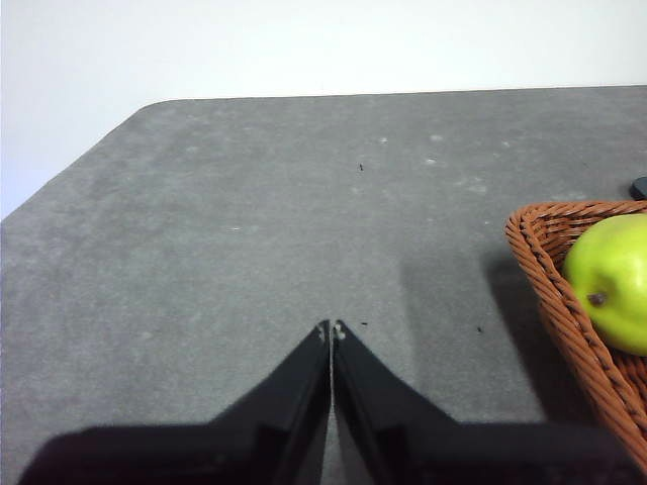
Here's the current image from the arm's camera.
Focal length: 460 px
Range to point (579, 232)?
roughly 0.293 m
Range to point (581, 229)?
roughly 0.293 m
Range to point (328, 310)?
roughly 0.313 m
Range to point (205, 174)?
roughly 0.505 m
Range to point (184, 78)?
roughly 0.723 m
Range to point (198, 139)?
roughly 0.595 m
